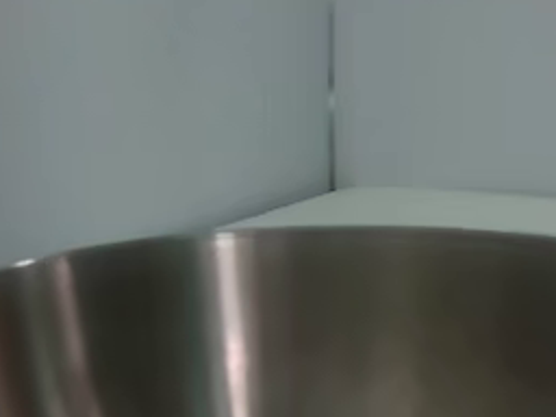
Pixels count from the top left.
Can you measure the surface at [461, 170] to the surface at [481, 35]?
9.5cm
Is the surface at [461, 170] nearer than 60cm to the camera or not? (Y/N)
N
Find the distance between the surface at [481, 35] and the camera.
93.1cm
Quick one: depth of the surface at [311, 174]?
98.5cm
